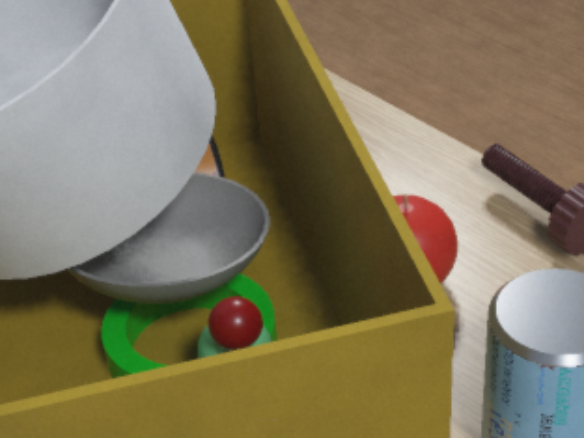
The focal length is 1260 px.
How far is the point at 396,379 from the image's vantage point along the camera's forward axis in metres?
0.579

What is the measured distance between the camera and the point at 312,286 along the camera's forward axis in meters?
0.831

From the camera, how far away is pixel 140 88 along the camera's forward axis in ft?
2.238

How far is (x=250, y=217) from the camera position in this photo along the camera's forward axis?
80.2 centimetres

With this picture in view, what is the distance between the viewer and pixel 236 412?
56.4 cm

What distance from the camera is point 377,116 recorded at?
0.987m

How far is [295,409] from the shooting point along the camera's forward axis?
22.55 inches

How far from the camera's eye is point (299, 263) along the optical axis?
850 millimetres

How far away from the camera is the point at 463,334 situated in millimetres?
791
